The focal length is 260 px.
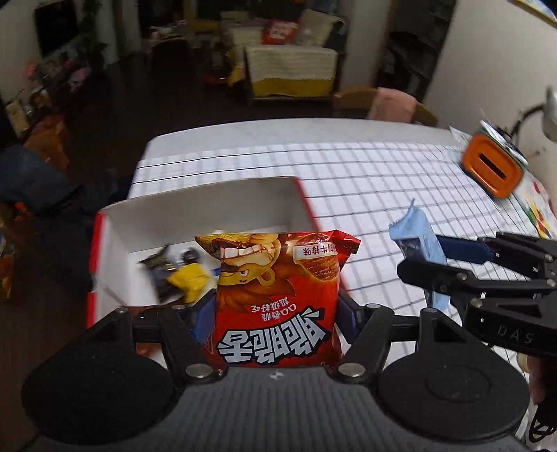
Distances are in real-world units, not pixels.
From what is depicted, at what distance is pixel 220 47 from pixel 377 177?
3769 millimetres

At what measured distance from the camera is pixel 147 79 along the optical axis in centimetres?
244.2

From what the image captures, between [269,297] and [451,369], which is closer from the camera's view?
[451,369]

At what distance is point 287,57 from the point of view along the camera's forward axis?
1638 mm

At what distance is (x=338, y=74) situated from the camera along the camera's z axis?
1.92m

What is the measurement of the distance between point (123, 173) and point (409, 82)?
3397 mm

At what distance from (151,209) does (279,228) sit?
0.20m

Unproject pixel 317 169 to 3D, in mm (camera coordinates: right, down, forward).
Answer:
(89, -130, 530)

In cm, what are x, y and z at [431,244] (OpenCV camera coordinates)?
(11.3, 0.9, 16.5)

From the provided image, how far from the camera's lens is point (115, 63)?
2.99 m

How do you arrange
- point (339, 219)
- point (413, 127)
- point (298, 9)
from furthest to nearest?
point (298, 9) → point (413, 127) → point (339, 219)

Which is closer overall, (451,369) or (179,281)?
(451,369)

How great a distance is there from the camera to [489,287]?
0.10 m

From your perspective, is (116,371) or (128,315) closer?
(116,371)

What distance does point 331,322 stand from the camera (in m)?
0.13

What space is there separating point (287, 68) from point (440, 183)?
1.65 meters

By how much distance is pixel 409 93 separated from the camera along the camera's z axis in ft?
8.96

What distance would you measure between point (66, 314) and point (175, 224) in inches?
45.25

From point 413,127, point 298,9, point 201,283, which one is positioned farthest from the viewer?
point 298,9

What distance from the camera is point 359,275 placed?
39.3 cm

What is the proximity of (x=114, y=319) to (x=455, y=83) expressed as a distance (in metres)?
1.49

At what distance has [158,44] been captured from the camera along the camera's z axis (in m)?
2.29

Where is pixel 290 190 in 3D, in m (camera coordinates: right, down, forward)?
(0.022, -0.059, 0.367)
